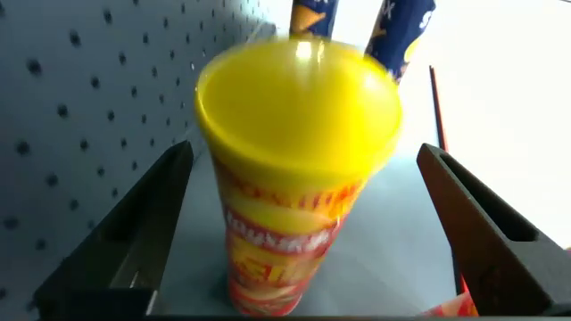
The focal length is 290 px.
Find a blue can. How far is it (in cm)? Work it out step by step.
Location: (405, 14)
Opposite edges: (376, 21), (418, 42)
Size in pixels = √((418 - 376)² + (42 - 21)²) = 47 px
Actual size ≈ 5.8 cm
Depth = focal length × actual size / size in pixels = 290 × 5.8 / 47 = 35.8 cm
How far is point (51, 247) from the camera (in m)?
0.175
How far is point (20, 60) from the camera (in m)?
0.145
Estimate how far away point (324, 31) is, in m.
0.379
